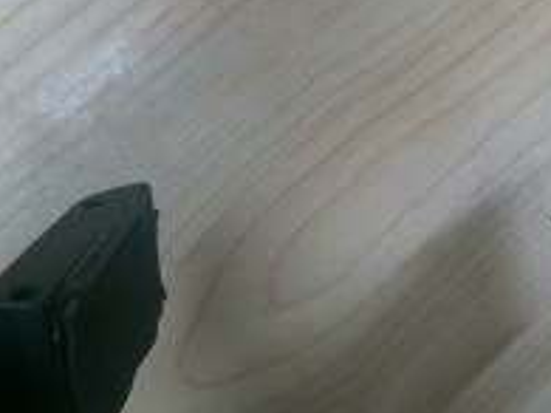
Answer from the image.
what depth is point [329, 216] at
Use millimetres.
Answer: 116 millimetres
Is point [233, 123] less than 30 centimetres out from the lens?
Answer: yep
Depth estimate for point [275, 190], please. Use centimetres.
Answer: 11.7 centimetres
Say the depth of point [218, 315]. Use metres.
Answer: 0.116 metres
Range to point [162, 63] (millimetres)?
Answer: 120 millimetres
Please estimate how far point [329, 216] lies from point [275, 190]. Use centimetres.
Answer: 1.1 centimetres
